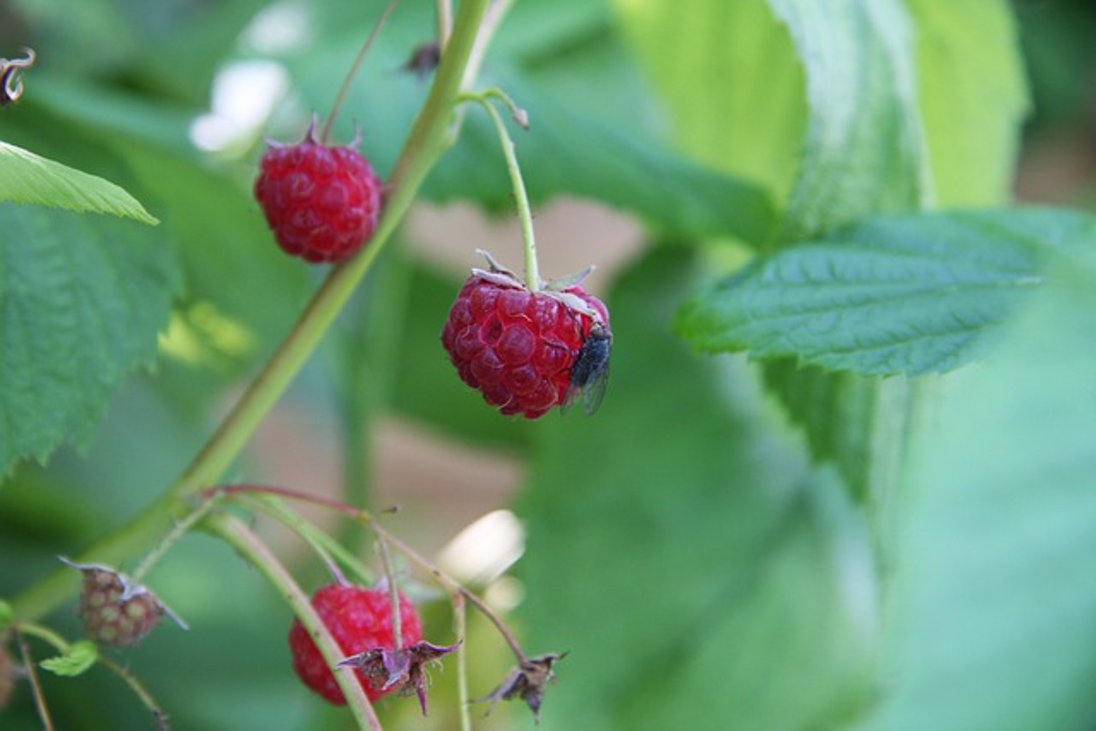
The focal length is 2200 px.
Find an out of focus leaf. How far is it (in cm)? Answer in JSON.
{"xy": [887, 291], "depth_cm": 26.6}
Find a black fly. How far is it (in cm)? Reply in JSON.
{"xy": [591, 370], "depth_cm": 22.7}
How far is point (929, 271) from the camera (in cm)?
26.6
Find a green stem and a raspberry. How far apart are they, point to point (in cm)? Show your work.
Green stem: at (516, 184), depth ~ 22.4 cm
Raspberry: at (526, 343), depth ~ 22.0 cm
Gap across the image ~ 1.6 cm
Depth gap = 22.4 - 22.0 = 0.4 cm
Distance = sqrt(gap across the image**2 + depth gap**2) = sqrt(1.6**2 + 0.4**2) = 1.6 cm
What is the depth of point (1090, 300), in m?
0.17
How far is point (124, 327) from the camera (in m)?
0.27
